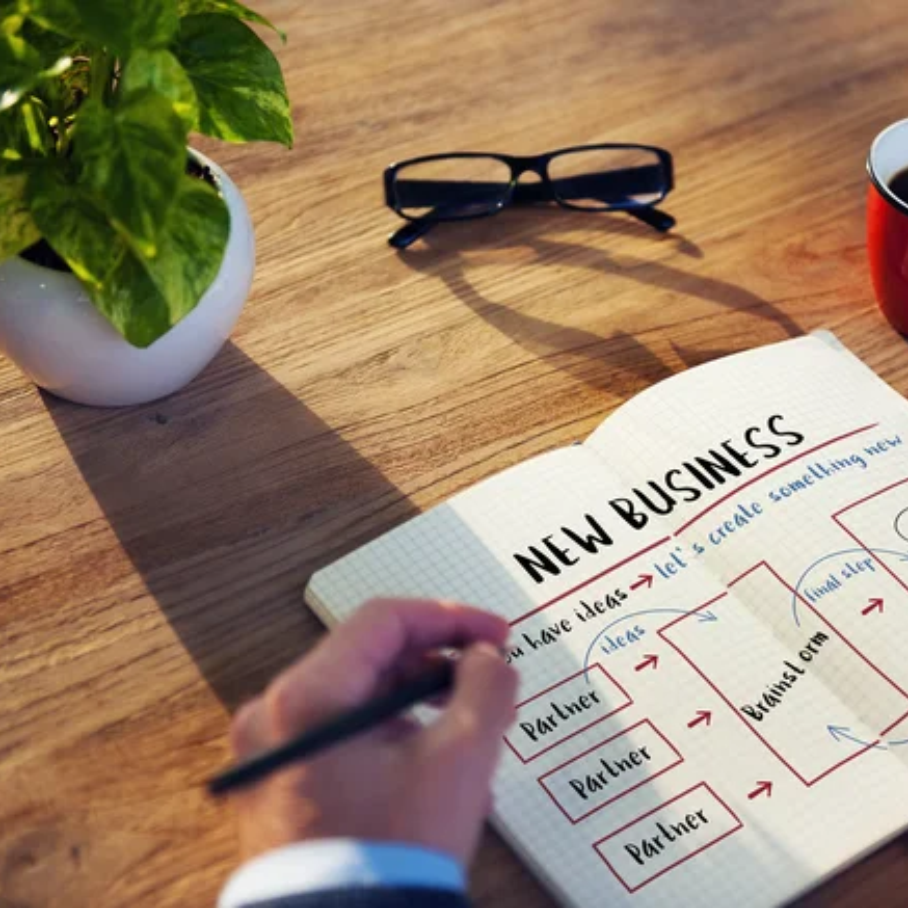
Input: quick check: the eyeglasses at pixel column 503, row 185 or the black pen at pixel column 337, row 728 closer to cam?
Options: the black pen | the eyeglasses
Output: the black pen
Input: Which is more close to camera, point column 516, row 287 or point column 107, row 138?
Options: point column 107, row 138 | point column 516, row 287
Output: point column 107, row 138
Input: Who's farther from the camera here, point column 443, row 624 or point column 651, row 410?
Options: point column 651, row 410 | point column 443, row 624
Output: point column 651, row 410
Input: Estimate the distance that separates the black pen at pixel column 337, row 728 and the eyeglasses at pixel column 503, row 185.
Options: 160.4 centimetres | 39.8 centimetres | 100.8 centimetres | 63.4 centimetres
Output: 39.8 centimetres
